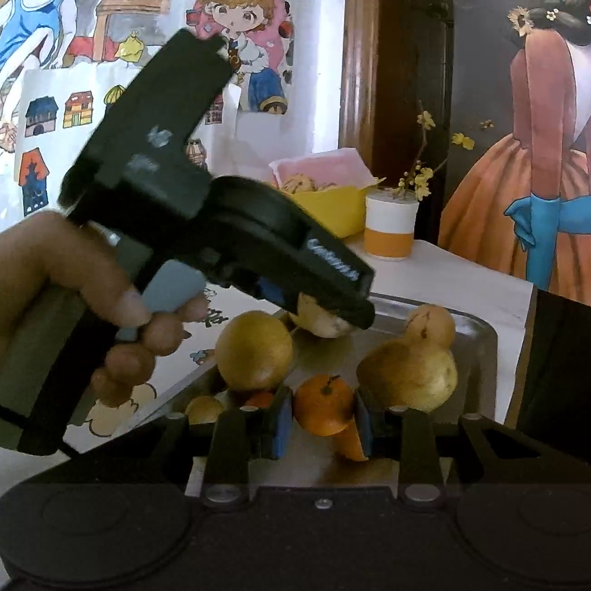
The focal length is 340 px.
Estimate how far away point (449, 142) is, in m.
0.696
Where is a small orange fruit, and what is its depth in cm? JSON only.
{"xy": [323, 403], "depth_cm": 13.2}
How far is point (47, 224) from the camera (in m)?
0.090
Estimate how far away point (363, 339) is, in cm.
30.6
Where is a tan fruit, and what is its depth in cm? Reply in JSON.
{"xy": [252, 352], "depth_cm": 21.4}
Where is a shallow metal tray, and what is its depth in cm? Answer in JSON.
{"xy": [310, 462], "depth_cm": 18.2}
